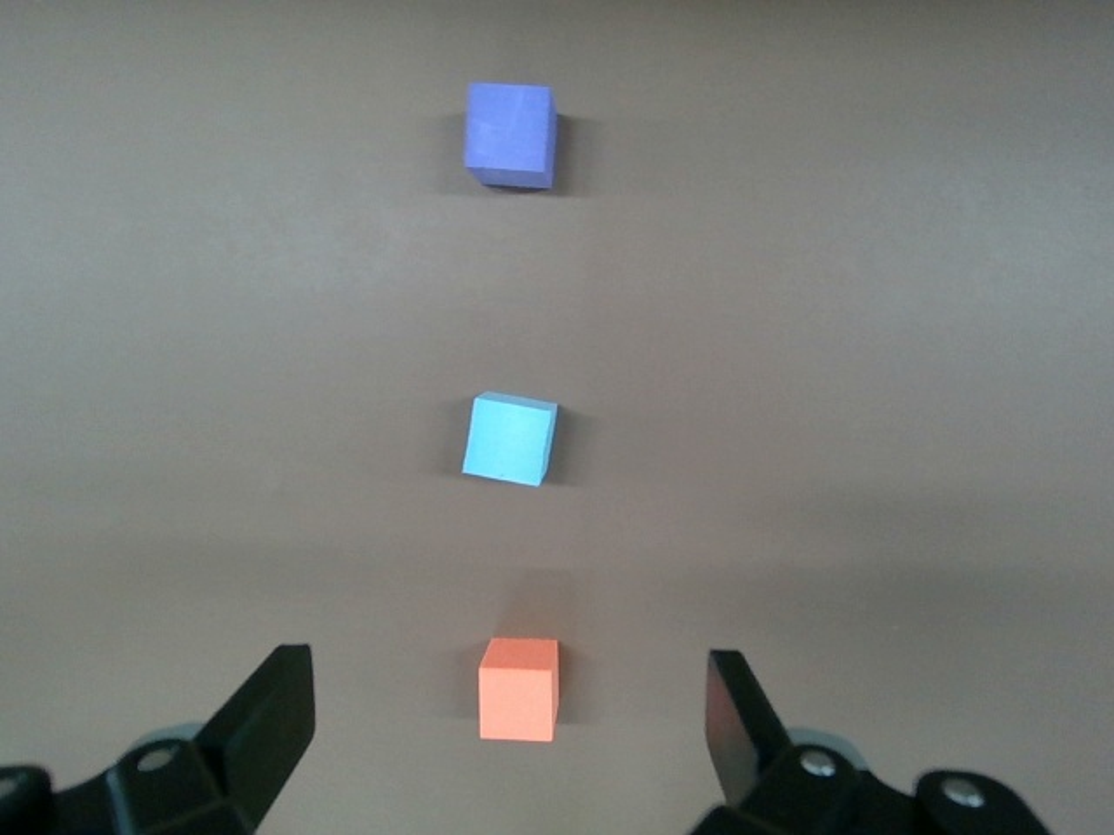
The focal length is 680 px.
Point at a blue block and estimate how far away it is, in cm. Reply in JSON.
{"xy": [512, 117], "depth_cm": 48.4}
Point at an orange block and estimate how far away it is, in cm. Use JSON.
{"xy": [519, 665], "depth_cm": 55.8}
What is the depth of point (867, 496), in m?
0.566
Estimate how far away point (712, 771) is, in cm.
61.0
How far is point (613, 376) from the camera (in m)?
0.568
